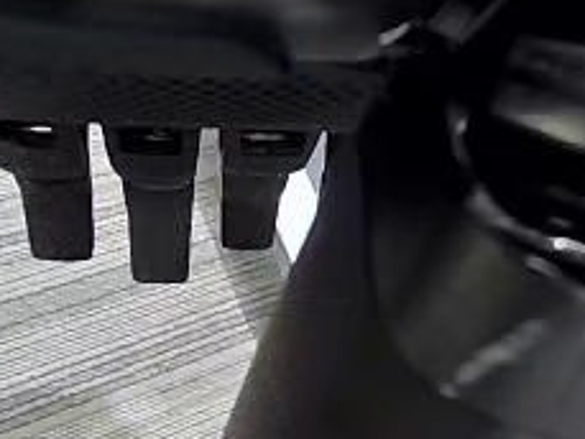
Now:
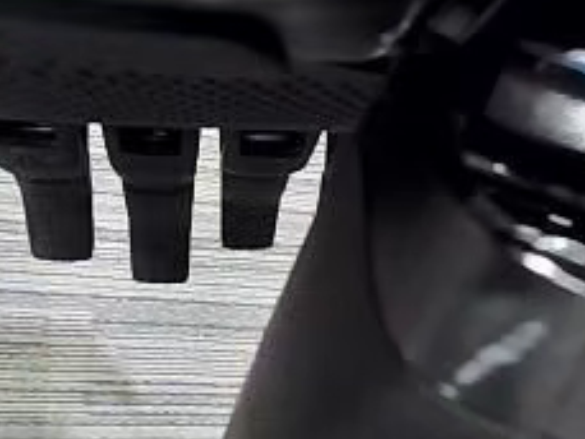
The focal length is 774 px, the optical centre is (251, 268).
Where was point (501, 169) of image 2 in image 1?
on the gripper
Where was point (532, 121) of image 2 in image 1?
on the gripper
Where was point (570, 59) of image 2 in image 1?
on the gripper
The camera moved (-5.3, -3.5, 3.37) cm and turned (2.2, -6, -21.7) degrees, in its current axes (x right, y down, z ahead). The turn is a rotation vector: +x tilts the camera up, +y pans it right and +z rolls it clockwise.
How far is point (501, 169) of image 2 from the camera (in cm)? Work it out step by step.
Same point in image 1: it moves with the camera, so can't triangulate
Depth by eye ≈ 6.4 cm
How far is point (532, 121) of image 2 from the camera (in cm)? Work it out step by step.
Same point in image 1: it moves with the camera, so can't triangulate
Depth by eye ≈ 6.4 cm
